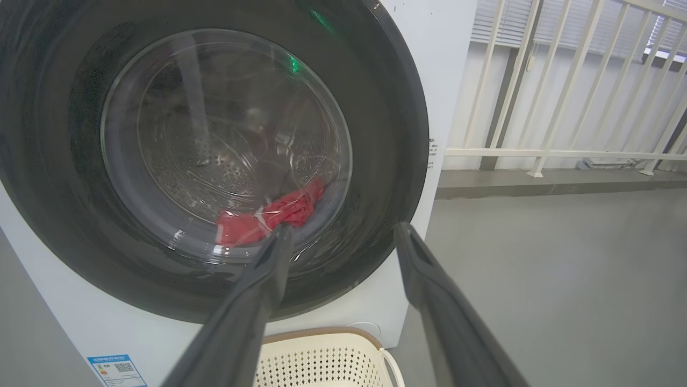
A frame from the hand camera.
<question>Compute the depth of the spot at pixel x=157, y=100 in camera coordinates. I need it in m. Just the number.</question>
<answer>0.327</answer>
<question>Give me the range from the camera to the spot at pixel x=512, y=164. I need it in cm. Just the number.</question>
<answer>174.7</answer>
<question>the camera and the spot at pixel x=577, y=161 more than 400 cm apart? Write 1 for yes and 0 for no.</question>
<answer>0</answer>
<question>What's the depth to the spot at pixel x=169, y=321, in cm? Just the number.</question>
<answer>40.7</answer>
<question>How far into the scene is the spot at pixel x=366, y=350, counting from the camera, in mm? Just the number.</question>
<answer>479</answer>
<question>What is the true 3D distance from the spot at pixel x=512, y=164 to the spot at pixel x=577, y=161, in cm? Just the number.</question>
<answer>43.7</answer>
